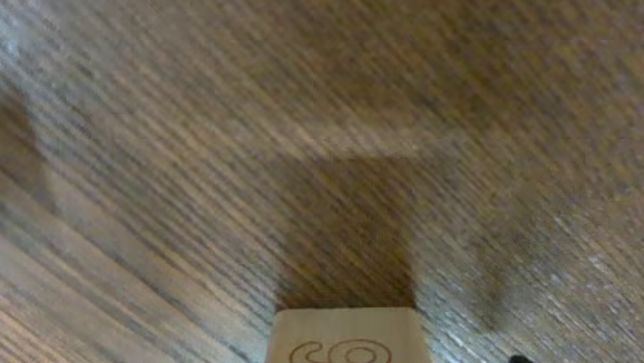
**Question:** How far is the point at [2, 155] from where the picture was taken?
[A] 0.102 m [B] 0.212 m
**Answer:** A

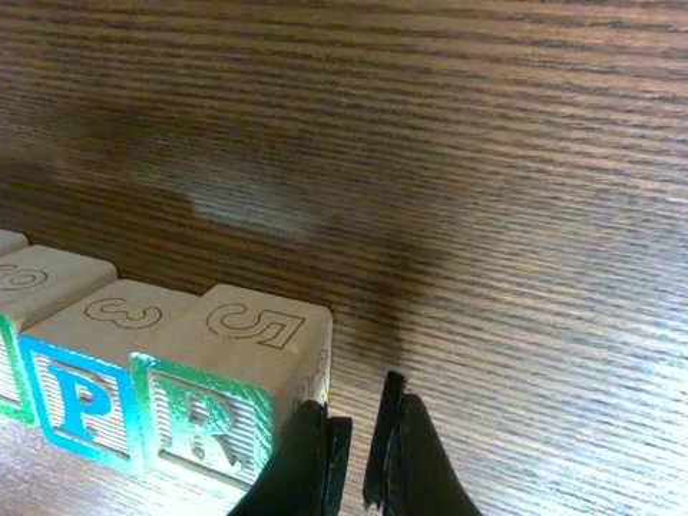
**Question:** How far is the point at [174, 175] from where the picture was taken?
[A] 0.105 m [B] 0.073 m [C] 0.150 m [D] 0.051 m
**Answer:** A

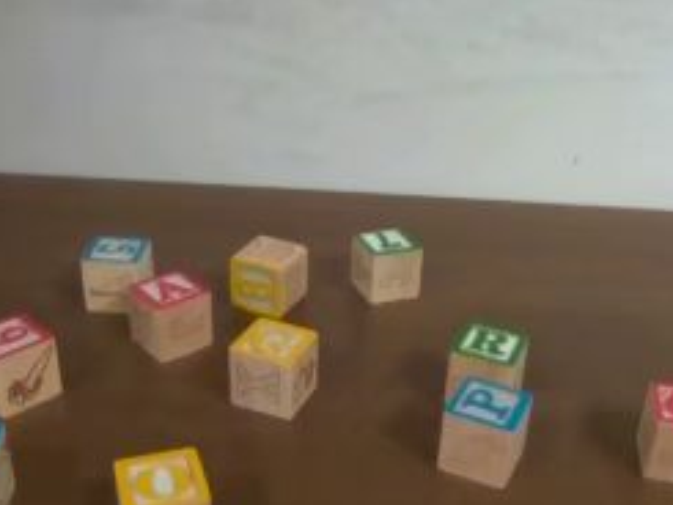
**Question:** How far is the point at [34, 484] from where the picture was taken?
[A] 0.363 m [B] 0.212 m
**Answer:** A

